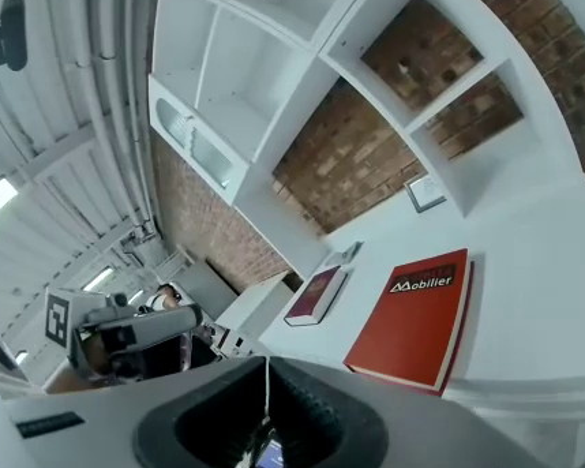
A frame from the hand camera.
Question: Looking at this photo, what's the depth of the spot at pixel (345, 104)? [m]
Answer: 0.711 meters

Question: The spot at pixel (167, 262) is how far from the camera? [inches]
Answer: 124.4 inches

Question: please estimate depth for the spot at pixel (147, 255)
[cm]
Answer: 365.5 centimeters

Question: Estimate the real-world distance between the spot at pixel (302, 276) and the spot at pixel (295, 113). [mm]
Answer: 685 millimeters

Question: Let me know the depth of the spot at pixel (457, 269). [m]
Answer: 0.306 meters

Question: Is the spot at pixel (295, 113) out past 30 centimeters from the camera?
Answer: yes

